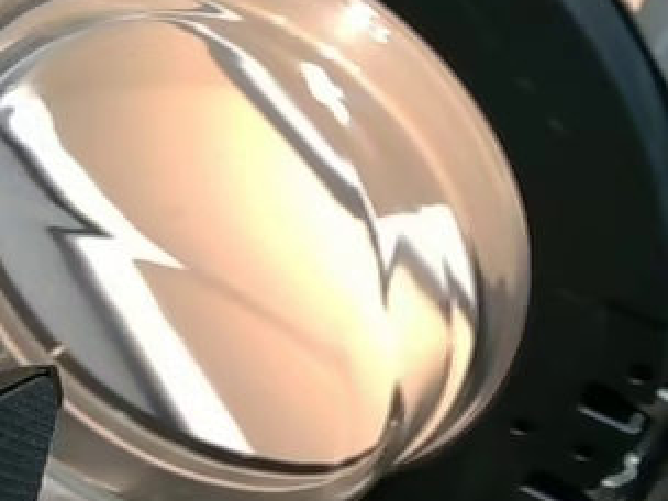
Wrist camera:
does the spot at pixel (148, 124) sit further than 0.18 m away from the lens
Write 1 for yes and 0 for no. 1
Check: the spot at pixel (605, 157) nearer than 0.5 m to camera? Write 1 for yes and 0 for no. 1
What's the z-distance of the spot at pixel (201, 110) from the camera? 0.341 m.
please estimate depth for the spot at pixel (561, 137) 0.329 m.
Range to the spot at pixel (255, 45)? 0.319 m.
Judge whether the spot at pixel (385, 187) lies more than 0.2 m away from the camera. Write 1 for yes and 0 for no. 1
Distance of the spot at pixel (429, 273) from the lens? 0.356 m.
Please compute the straight-line distance between the spot at pixel (148, 124) and the spot at pixel (561, 137). 0.163 m.
